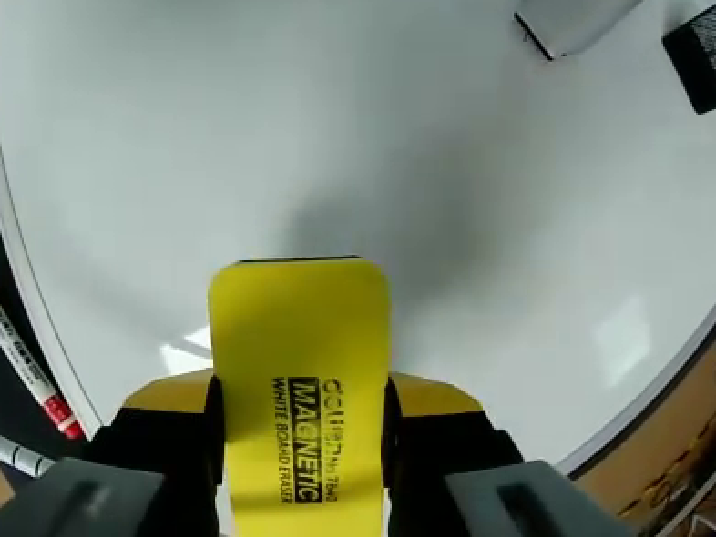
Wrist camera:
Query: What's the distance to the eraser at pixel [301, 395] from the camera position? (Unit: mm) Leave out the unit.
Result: 96
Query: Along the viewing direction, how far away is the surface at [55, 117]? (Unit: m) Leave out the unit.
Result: 0.159
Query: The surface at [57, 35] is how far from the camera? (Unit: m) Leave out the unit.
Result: 0.153
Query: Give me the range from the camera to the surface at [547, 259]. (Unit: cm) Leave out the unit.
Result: 19.5
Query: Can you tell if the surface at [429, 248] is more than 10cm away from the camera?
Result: yes
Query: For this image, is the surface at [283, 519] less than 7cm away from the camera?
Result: no
